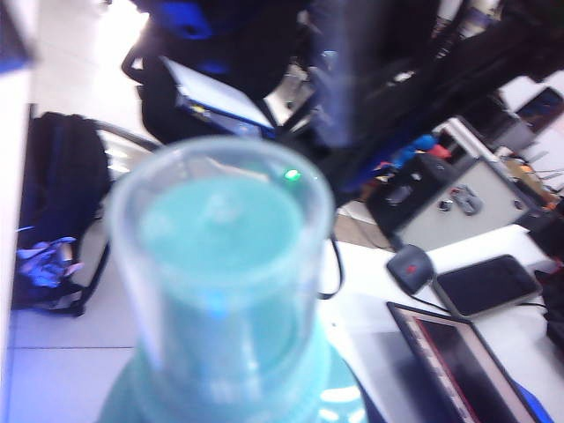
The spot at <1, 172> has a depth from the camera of 0.29 m.
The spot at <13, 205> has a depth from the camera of 0.28 m.
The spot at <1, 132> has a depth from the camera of 0.32 m.
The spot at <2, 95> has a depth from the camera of 0.34 m.
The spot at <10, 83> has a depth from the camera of 0.36 m.
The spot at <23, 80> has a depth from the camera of 0.37 m.
